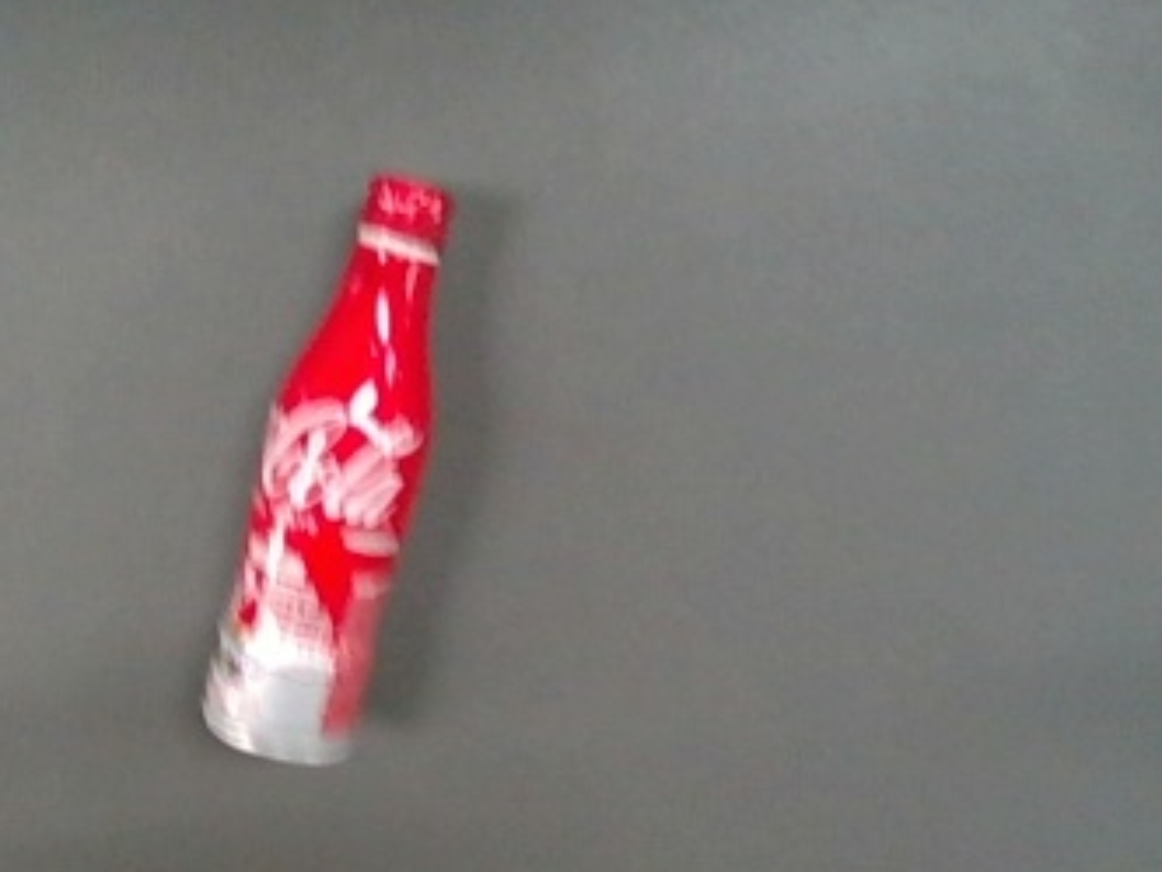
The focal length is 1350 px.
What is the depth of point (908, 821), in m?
0.484
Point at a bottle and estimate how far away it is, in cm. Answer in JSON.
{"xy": [355, 418], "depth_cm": 41.4}
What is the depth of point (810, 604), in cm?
46.7
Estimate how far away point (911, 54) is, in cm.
42.2
